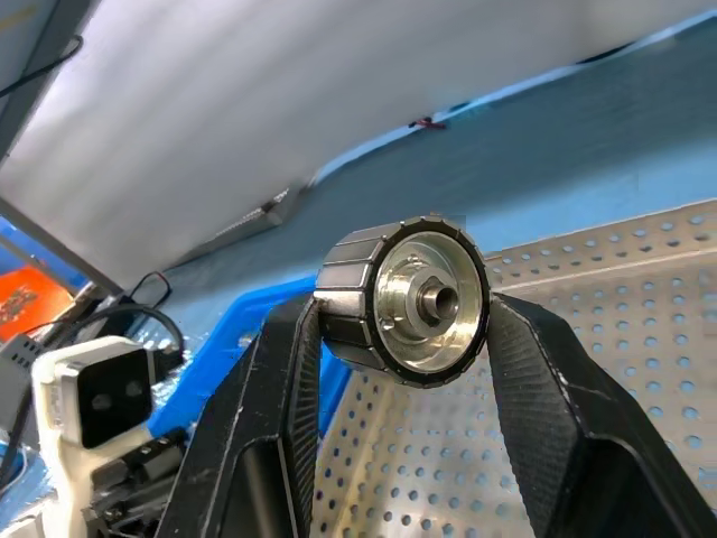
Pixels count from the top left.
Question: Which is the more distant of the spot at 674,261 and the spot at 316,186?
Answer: The spot at 316,186

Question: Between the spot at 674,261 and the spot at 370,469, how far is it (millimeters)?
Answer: 236 mm

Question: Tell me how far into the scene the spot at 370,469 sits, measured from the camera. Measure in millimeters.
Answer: 303 mm

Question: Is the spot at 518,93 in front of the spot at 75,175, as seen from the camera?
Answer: Yep

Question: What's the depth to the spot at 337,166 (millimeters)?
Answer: 860 mm

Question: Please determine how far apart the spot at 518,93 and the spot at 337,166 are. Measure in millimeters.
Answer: 375 mm

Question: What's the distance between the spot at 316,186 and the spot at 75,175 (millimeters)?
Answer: 628 mm

